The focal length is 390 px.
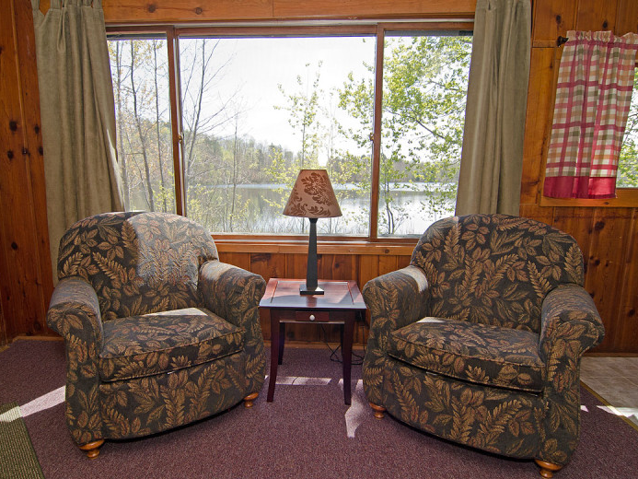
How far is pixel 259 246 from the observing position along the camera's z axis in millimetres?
2708

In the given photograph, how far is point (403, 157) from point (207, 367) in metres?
1.84

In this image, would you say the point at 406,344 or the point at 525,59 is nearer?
the point at 406,344

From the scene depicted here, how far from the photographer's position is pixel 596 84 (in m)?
2.45

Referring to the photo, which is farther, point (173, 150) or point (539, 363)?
point (173, 150)

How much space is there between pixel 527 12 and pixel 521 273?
157 centimetres

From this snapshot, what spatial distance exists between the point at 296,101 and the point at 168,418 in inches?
81.2

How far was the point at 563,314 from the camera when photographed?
1.60m

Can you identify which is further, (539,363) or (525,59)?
(525,59)

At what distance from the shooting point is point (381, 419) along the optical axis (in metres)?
1.98

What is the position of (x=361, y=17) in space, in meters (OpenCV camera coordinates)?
(0.27, -1.41, 2.52)

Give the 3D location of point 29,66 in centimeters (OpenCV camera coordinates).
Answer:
(-193, -115, 257)

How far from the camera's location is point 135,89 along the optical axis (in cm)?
270

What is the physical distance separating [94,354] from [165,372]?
30cm

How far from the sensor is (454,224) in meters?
2.27

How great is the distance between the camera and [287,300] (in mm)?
2116

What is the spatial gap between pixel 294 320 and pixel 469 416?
0.90 metres

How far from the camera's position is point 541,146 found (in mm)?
2624

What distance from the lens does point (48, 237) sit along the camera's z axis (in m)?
2.75

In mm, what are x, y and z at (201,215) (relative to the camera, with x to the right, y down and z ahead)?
(-858, -177, 2833)

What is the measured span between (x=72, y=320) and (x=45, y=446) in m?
0.64
